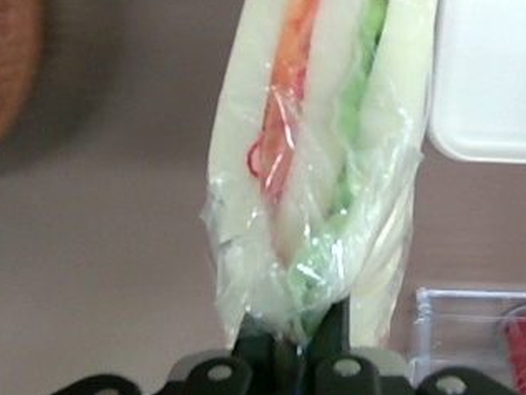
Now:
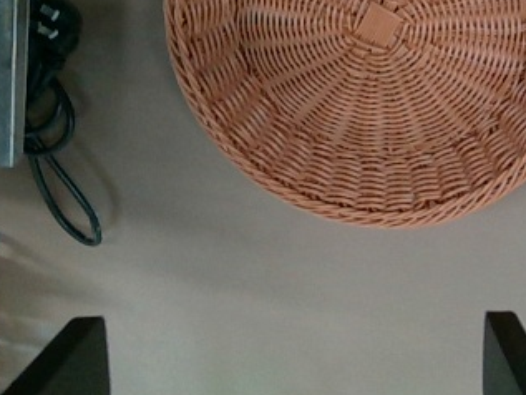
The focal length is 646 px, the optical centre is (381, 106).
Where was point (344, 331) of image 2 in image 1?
out of view
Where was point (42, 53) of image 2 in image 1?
out of view
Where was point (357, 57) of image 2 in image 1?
out of view
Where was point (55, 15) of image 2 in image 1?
out of view
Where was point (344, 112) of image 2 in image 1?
out of view
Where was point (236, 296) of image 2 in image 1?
out of view
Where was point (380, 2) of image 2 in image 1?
out of view
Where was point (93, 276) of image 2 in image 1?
out of view
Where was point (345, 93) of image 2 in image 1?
out of view
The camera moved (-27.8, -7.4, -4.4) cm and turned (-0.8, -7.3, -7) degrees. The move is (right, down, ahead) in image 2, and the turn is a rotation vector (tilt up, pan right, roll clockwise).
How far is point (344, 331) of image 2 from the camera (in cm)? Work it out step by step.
In image 1: out of view, so can't triangulate
Estimated depth ≈ 60.7 cm
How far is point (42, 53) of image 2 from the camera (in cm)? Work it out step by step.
In image 1: out of view, so can't triangulate
Estimated depth ≈ 49.9 cm
